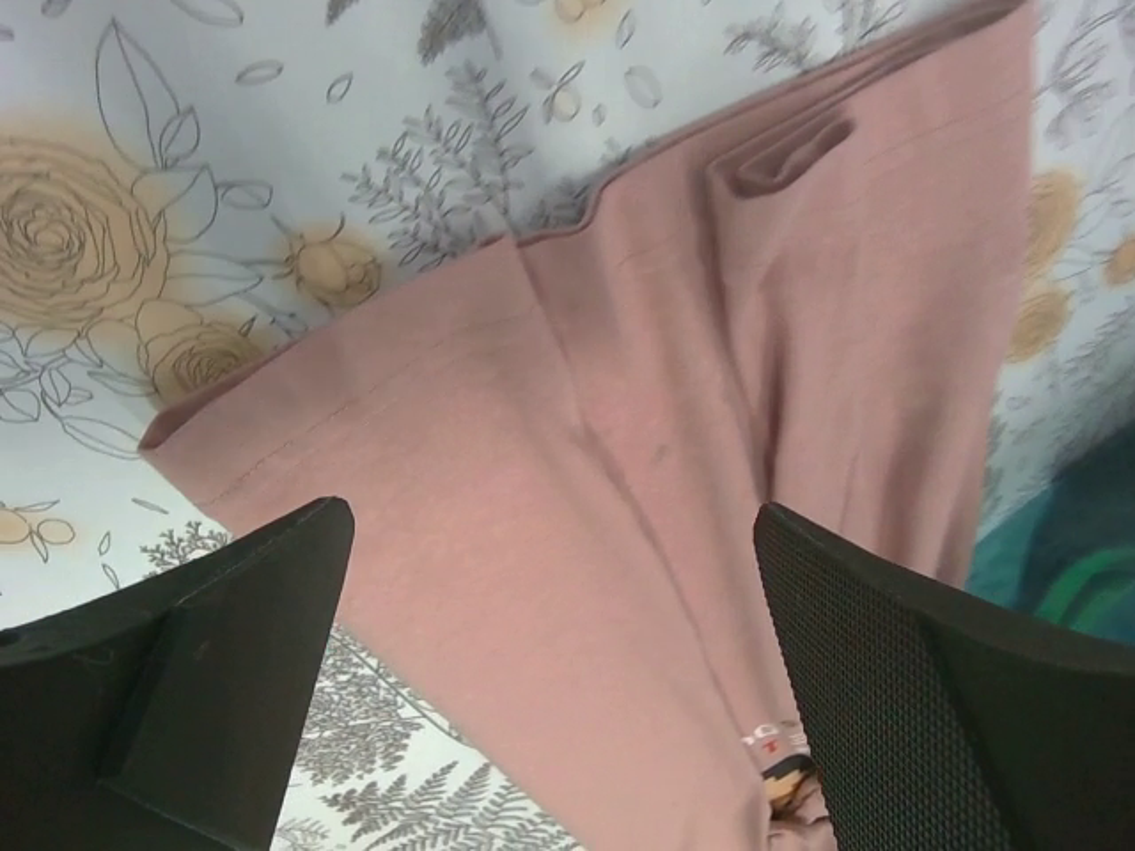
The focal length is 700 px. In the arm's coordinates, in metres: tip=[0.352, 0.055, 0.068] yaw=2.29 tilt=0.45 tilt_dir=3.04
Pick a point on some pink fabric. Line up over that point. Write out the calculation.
Pink fabric: pixel (557, 424)
Going straight down, the gripper lands at: (488, 403)
Error right in the picture ≈ 0.021 m
Error up in the picture ≈ -0.013 m
Picture right, in the arm's axes = (cos(yaw), sin(yaw)) = (cos(2.29), sin(2.29)) = (-0.659, 0.752)
Picture up, in the arm's axes = (-sin(yaw), cos(yaw)) = (-0.752, -0.659)
Move = error right * picture right + error up * picture up = 0.021 * (-0.659, 0.752) + (-0.013) * (-0.752, -0.659) = (-0.004, 0.024) m
Goal = tip + move = (0.352, 0.055) + (-0.004, 0.024) = (0.348, 0.079) m
Length of the move = sqrt((-0.004)^2 + 0.024^2) = 0.024 m
Already lined up (within 0.02 m)? 0.024 >= 0.02, so no
